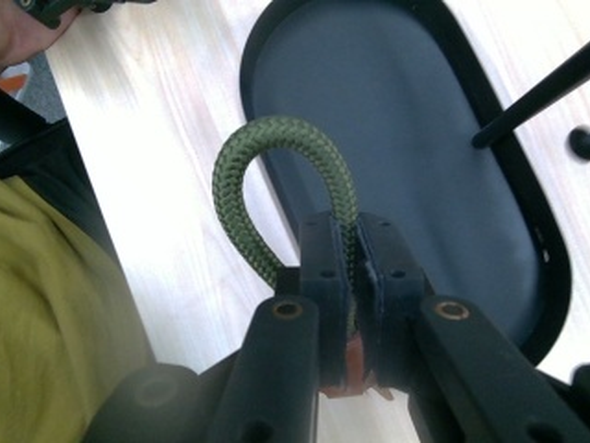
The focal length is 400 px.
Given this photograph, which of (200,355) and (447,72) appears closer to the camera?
(447,72)

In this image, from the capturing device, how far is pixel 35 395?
1.127 feet

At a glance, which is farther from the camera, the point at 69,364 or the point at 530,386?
the point at 69,364

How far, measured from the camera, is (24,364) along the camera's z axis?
1.115ft

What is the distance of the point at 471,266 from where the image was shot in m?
0.276

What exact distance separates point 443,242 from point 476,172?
54 millimetres

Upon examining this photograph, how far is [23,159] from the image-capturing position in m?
0.481

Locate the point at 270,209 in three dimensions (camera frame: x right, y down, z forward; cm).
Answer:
(-1.8, -0.9, 29.7)

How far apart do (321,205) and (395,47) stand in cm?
12.7

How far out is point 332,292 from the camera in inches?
3.02

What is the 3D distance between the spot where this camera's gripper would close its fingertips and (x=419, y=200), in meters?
0.187

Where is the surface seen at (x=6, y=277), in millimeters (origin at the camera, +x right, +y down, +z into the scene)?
(-247, 48, 350)

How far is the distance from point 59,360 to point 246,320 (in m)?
0.182

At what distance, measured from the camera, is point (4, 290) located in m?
0.345

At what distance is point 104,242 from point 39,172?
0.100 m

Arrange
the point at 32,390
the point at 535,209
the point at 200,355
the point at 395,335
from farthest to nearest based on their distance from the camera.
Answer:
the point at 32,390 → the point at 200,355 → the point at 535,209 → the point at 395,335

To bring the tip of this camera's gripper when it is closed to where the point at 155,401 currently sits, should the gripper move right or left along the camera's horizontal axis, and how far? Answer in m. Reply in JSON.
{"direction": "left", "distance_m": 0.032}

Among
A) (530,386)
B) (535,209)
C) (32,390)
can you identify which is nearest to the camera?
(530,386)

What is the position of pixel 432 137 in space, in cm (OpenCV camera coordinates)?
(9.8, -6.0, 28.2)

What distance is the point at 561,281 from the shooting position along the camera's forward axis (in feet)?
0.817

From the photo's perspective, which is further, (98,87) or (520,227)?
(98,87)

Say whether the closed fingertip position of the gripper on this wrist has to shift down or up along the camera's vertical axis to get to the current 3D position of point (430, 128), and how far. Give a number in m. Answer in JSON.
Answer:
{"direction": "up", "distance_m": 0.073}

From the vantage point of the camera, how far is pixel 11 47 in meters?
0.300

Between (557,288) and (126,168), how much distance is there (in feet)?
1.040

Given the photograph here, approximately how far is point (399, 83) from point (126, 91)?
207 millimetres

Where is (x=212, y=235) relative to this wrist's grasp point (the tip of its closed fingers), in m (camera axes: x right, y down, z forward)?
(-0.074, 0.004, 0.190)

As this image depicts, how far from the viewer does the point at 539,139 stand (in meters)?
0.275
